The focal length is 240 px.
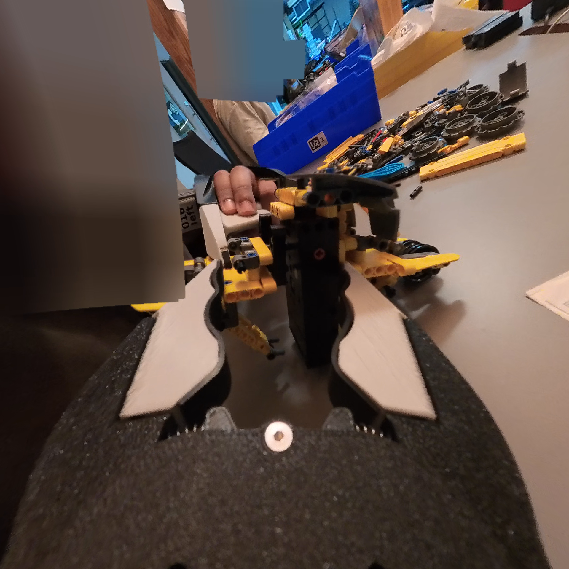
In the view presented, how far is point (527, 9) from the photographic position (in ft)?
1.53

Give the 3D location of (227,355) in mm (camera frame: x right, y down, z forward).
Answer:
(-63, 78, 266)

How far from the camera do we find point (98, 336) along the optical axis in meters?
0.25

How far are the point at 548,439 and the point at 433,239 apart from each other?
0.16 meters

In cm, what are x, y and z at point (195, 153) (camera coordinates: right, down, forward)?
(-46.1, -68.3, 124.4)

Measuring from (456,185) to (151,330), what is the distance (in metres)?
0.30

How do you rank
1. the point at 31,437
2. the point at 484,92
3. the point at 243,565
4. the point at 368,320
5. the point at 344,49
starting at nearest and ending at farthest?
the point at 243,565 → the point at 368,320 → the point at 31,437 → the point at 484,92 → the point at 344,49

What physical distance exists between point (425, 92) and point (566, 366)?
0.56 meters

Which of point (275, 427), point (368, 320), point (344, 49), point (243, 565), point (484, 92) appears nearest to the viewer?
point (243, 565)

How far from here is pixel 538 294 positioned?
14.4 cm

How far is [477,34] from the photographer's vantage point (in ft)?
1.49

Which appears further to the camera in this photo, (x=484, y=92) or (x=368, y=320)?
(x=484, y=92)

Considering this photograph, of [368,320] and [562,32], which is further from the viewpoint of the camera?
[562,32]

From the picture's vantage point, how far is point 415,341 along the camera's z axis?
0.08 metres

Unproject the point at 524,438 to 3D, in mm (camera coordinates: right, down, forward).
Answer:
(110, 71, 110)

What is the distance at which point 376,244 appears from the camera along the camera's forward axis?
139 mm

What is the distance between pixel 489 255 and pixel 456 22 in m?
0.69

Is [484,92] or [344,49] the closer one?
[484,92]

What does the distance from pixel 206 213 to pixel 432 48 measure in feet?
2.50

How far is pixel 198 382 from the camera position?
0.219 ft

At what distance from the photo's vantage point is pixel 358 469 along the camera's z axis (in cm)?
4.7

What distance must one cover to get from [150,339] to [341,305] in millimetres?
77

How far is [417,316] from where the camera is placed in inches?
6.95
